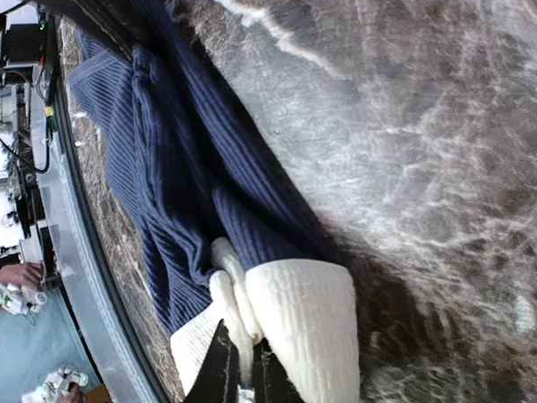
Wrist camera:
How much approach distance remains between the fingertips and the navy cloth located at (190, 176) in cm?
2.5
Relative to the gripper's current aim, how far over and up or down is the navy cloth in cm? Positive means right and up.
[-1.7, 5.0]
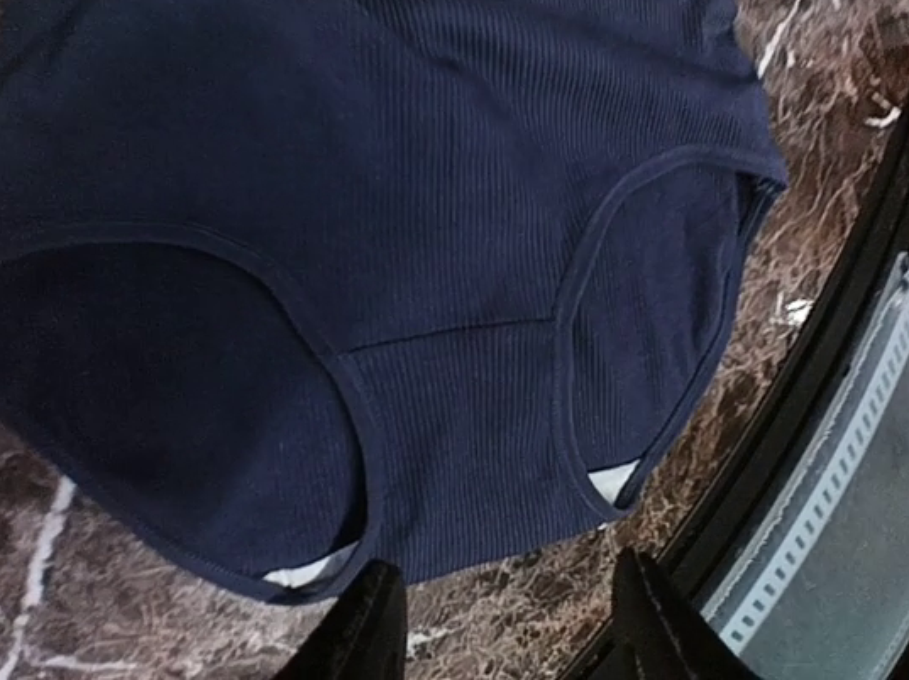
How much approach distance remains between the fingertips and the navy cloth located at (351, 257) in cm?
8.1
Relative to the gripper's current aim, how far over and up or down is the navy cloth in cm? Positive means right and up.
[-4.3, 2.8]
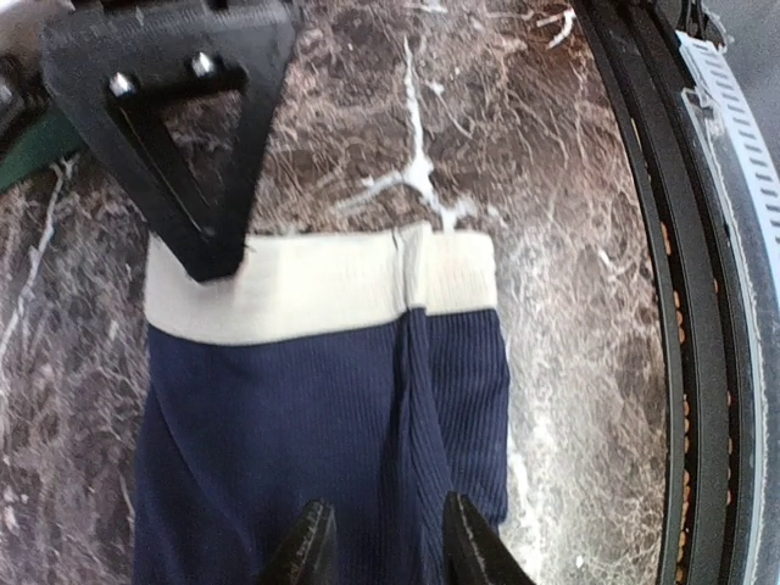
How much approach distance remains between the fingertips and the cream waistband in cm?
9.0
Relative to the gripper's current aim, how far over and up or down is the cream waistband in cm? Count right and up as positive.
[-2.7, 2.4]
